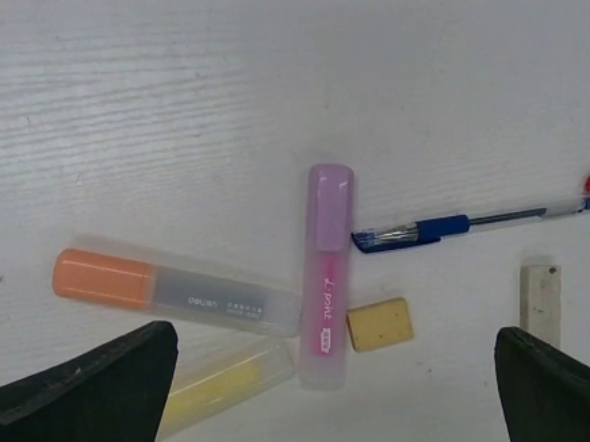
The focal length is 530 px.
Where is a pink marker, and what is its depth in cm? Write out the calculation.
Position in the image: (326, 273)
Opposite edges: (320, 388), (331, 163)
Size in the image = √((331 − 320)² + (388 − 163)²) = 225 px
Physical size ≈ 11.9 cm
Depth = focal length × physical size ÷ size in the image = 530 × 11.9 ÷ 225 = 28.0 cm
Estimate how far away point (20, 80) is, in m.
0.249
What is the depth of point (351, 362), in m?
0.289
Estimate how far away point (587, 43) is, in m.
0.306
